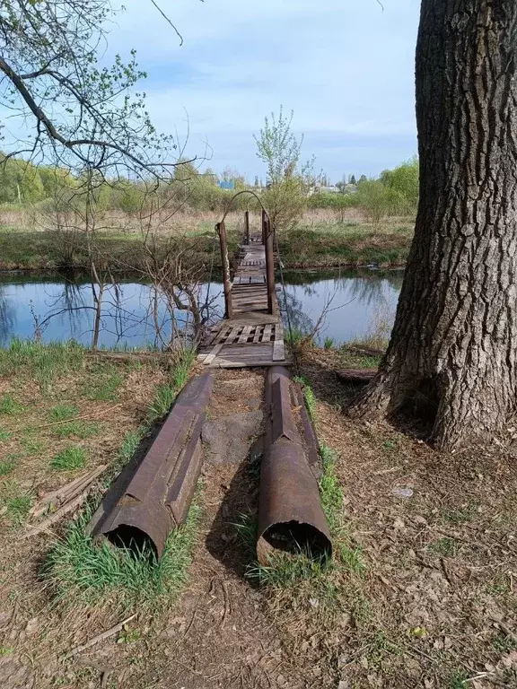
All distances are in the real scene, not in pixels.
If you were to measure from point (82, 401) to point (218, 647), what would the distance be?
303cm

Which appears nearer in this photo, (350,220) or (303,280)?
(303,280)

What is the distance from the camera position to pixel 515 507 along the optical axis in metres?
2.74

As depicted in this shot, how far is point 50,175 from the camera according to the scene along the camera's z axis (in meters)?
8.33

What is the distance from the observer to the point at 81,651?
77.5 inches

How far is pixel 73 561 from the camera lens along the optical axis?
2289 mm

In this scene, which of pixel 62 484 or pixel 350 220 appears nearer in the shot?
pixel 62 484

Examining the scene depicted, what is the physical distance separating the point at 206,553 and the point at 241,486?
0.60 m

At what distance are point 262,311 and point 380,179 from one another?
1002 inches

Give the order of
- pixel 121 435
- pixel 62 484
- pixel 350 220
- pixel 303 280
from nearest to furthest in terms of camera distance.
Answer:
1. pixel 62 484
2. pixel 121 435
3. pixel 303 280
4. pixel 350 220

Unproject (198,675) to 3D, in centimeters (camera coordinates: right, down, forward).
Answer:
(-22, 125, 187)

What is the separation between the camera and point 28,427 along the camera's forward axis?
13.2ft

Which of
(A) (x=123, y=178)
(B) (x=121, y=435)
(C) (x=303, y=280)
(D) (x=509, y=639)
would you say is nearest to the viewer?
(D) (x=509, y=639)

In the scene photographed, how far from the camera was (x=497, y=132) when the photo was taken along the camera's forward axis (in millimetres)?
2941

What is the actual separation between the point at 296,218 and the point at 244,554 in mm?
21329

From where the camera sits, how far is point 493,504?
2779mm

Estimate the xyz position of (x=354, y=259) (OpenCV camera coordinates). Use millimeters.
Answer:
(3977, -3496, 20469)

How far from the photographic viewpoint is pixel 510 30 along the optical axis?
9.29 ft

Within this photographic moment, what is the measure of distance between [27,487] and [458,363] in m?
2.89

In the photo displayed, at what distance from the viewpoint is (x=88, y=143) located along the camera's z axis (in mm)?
6457

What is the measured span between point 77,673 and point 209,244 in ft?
61.6

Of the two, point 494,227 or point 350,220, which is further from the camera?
point 350,220

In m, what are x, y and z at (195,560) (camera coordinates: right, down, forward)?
(-0.31, 1.06, 2.45)
